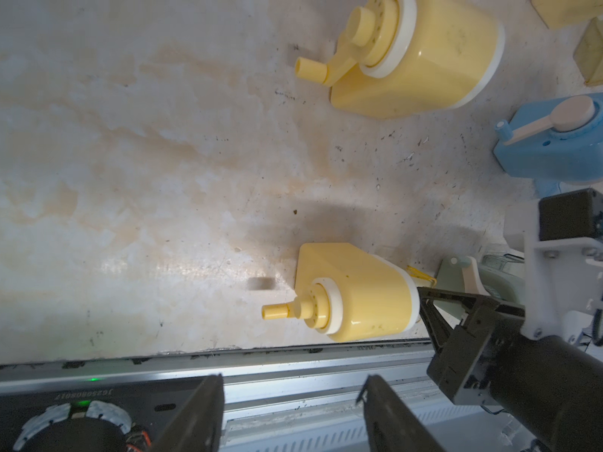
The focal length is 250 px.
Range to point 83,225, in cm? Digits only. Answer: 14.8
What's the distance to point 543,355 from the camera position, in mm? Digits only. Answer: 159
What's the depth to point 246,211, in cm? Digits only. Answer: 19.2
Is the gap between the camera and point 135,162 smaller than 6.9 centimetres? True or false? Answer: False.
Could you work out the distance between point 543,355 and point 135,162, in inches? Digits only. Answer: 10.7
